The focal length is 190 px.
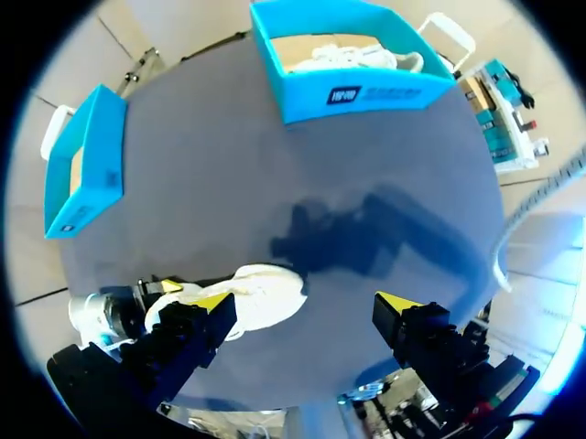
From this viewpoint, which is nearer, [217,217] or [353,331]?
[217,217]

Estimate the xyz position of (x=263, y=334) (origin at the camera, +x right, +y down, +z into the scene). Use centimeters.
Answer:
(-8.3, 21.6, 33.1)

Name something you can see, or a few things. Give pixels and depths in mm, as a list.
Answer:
- shoe (267, 294): 264 mm

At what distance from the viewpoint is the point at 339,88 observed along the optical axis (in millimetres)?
244

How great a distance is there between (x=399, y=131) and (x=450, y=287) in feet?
1.330

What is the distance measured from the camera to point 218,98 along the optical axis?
1.038 feet

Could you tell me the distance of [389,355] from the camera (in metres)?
0.358

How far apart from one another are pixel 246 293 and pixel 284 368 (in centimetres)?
23.1

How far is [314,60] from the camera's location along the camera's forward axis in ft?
0.856

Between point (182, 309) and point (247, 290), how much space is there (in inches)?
7.96

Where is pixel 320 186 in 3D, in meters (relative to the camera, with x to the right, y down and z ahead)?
(0.028, -0.070, 0.339)

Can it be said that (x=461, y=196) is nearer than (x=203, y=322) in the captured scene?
No

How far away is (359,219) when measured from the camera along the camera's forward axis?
347mm

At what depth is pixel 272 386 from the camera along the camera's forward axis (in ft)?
1.090

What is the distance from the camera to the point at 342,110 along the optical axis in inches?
12.80

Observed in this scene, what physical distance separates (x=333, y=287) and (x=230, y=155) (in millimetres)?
312

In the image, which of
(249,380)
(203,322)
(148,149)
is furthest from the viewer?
(249,380)

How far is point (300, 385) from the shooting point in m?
0.338
